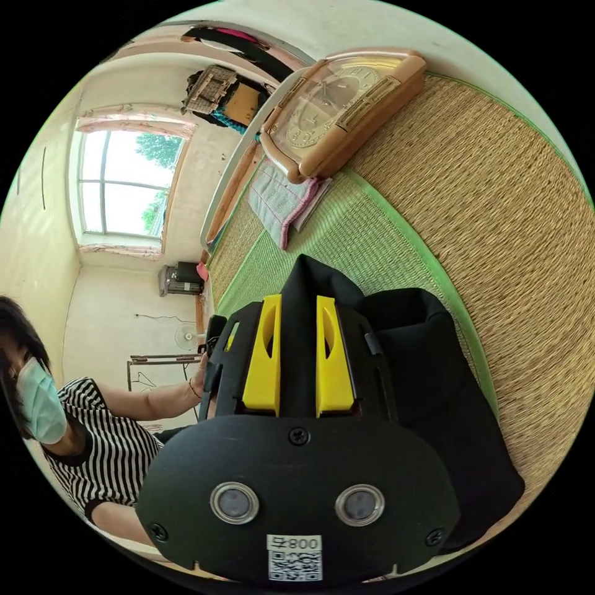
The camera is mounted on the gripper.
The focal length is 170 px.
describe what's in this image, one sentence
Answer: A fisheye view of a room where a black gripper with yellow fingers holds dark fabric over woven mats, with a clock lying nearby and a masked person at the left.
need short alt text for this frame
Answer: Wide-angle view of a gripper grasping black cloth on woven matting in a bright room.
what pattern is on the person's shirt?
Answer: black and white stripes
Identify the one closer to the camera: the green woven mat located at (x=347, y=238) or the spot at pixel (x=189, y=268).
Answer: the green woven mat located at (x=347, y=238)
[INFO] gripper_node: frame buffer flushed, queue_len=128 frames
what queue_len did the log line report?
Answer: 128 frames
